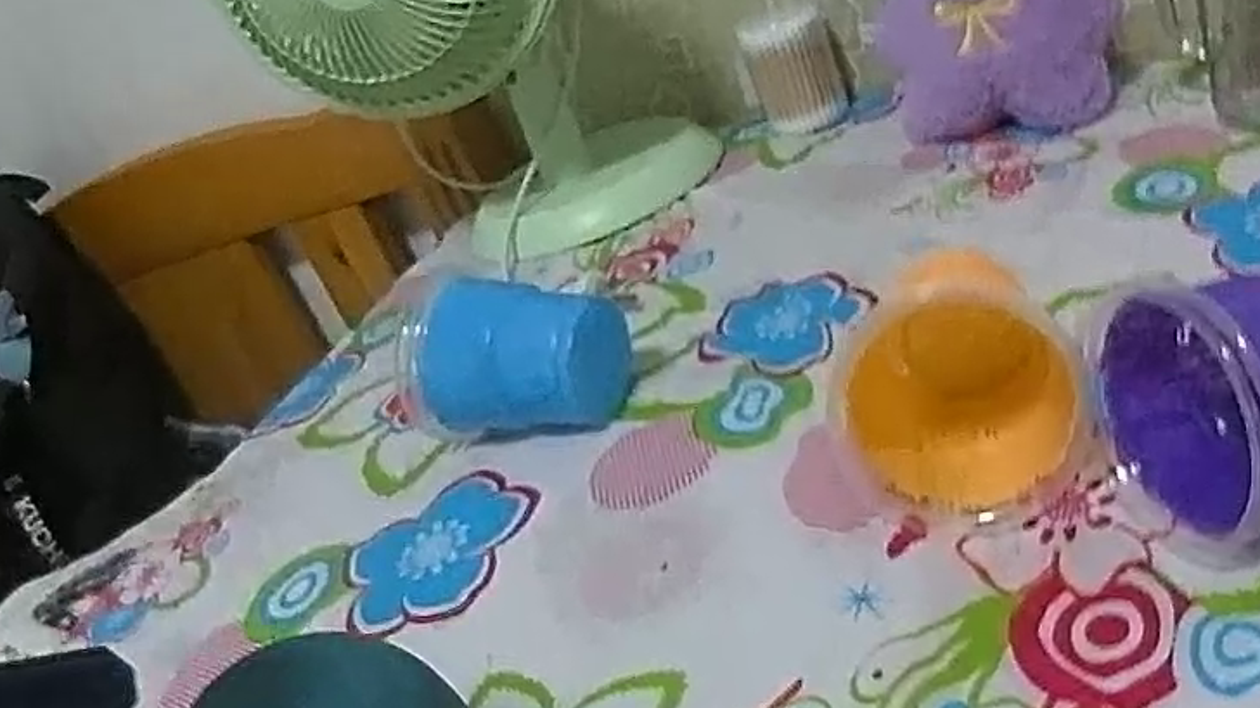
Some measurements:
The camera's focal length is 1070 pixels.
Question: A person stands across from the camera looking straight at it. To that person, is the blue cup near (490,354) on the right or left side of the purple plush toy?
Answer: right

Question: If a vertical crop line were drawn between the blue cup and the purple plush toy, which side, right or left, should you keep to retain the blue cup?
Answer: left

Question: If your eyes travel up the frame, which of the purple plush toy or the blue cup is the final one they meet?
Answer: the purple plush toy

Question: If detections are sorted by top-left-origin y in descending order, which comes first, the blue cup or the purple plush toy?
Answer: the blue cup

